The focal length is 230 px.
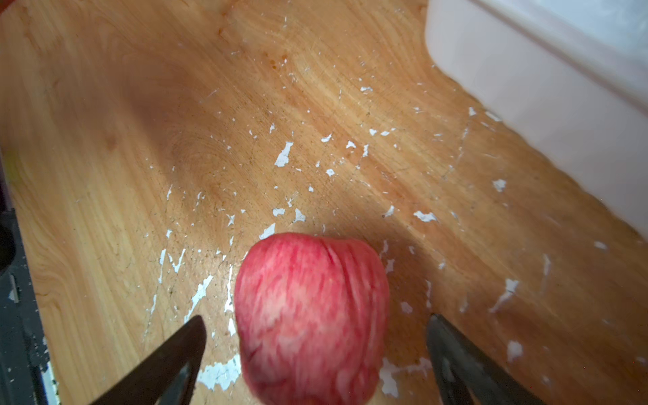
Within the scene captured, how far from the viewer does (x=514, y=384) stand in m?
0.06

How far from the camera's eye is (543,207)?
0.409ft

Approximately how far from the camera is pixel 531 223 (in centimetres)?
12.4

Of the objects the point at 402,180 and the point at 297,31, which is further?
the point at 297,31

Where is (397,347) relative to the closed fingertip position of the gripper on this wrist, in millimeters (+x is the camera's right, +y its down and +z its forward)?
(44, 27, 29)

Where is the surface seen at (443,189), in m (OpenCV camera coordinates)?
(0.077, -0.004, 0.138)

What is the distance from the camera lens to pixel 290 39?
7.65 inches

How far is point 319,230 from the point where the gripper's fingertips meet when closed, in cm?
6.2

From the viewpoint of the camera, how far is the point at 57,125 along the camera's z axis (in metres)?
0.24

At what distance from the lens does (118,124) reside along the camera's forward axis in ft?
0.72

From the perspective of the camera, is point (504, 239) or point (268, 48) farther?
point (268, 48)

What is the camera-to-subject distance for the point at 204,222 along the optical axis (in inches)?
6.74

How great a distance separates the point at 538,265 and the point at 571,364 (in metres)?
0.04

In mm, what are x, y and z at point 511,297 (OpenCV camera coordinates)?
(102, 49, 118)

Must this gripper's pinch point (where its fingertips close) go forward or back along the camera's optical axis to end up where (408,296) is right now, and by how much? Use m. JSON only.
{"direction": "forward", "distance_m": 0.034}

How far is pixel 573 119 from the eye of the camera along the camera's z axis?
3.75 inches

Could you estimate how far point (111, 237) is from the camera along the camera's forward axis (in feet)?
0.62

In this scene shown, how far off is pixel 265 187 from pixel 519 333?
166 mm

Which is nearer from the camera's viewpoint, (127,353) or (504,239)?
(504,239)

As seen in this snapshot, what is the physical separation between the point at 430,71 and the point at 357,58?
5.4 cm

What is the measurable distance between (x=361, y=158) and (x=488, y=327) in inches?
4.43

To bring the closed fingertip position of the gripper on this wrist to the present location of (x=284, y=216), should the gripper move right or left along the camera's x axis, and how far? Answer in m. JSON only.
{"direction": "left", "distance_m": 0.023}

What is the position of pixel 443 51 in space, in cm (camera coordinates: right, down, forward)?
(7.6, -8.1, 13.6)

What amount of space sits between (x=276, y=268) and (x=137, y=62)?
27.2 cm

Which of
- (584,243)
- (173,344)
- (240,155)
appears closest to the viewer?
(173,344)

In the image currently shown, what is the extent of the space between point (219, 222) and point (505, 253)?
0.595ft

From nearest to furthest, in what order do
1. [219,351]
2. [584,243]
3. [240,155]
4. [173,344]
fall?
[173,344] → [584,243] → [219,351] → [240,155]
